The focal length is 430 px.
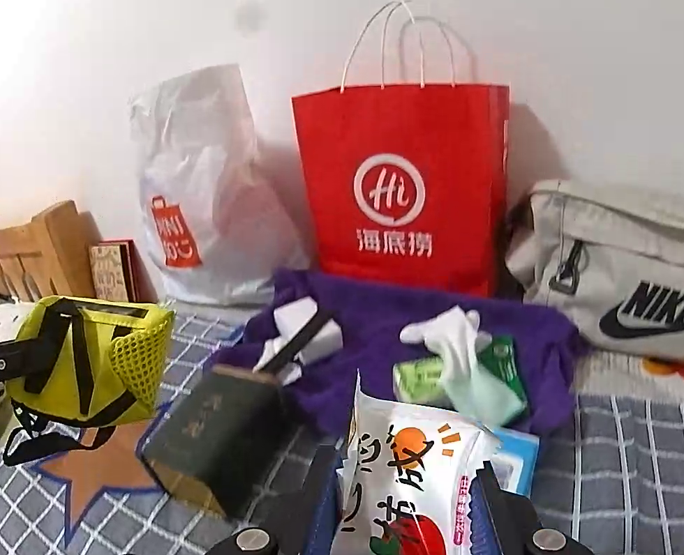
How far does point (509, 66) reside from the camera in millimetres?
463

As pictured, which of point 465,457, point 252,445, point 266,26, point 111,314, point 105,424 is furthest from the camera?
point 266,26

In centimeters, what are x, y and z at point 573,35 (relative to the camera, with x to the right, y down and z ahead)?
(26.1, -31.0, 40.9)

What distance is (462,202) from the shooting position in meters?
0.448

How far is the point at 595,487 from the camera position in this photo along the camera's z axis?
26.7cm

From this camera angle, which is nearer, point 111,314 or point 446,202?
point 111,314

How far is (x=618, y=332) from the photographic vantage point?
1.297 ft

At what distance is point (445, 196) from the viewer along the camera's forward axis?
0.453 meters

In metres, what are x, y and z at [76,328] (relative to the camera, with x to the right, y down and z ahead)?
(-0.147, 0.021, 0.203)

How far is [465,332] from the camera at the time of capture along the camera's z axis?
15.65 inches

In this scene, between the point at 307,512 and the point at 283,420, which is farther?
the point at 283,420

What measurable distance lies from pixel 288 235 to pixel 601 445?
449 millimetres

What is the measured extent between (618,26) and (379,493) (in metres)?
0.558

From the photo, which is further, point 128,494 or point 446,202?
point 446,202

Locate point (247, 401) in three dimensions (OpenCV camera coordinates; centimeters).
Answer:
(-8.0, 10.0, 34.0)

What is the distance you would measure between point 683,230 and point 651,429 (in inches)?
8.47

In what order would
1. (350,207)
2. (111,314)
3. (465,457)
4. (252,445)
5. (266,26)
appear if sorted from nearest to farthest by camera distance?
(465,457) → (111,314) → (252,445) → (350,207) → (266,26)

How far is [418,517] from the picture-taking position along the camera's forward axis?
9.5 cm

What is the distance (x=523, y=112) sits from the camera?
482 millimetres

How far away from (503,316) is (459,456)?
0.389 m

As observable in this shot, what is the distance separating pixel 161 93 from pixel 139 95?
0.047 meters

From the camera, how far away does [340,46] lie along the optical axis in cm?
53.9

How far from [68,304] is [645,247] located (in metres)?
0.495
